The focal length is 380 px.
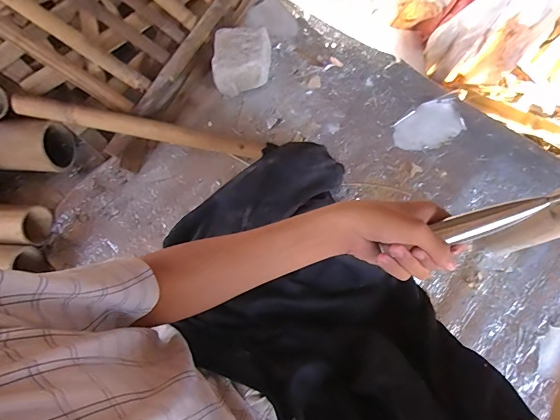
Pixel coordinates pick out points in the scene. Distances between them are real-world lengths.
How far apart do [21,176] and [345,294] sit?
702 millimetres

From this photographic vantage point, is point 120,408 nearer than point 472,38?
Yes

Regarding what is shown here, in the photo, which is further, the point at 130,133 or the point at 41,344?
the point at 130,133

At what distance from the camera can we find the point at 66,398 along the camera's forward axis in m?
0.217

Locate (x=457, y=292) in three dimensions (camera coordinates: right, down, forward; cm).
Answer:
(34.3, 15.8, 68.7)

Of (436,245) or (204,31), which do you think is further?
(204,31)

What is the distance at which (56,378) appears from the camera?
0.224 m

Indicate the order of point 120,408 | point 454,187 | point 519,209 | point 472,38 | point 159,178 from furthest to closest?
point 472,38
point 159,178
point 454,187
point 519,209
point 120,408

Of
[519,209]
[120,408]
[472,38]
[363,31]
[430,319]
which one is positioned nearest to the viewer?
[120,408]

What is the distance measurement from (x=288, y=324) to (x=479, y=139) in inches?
22.29

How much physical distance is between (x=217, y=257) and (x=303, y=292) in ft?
0.717

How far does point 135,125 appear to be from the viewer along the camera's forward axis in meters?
0.803

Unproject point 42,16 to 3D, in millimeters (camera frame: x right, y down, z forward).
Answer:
(-481, -399, 845)

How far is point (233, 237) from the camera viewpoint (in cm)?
42.8

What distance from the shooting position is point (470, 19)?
43.90 inches

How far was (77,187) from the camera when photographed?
2.744 feet

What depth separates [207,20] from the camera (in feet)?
2.835

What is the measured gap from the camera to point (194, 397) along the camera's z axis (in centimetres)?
31.7

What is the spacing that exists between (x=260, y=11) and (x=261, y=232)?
0.752 metres

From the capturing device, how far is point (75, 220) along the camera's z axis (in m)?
0.831

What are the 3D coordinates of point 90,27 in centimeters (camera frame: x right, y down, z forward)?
(-38.8, -38.1, 84.4)

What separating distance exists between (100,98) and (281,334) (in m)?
0.608

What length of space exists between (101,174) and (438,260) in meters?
0.724
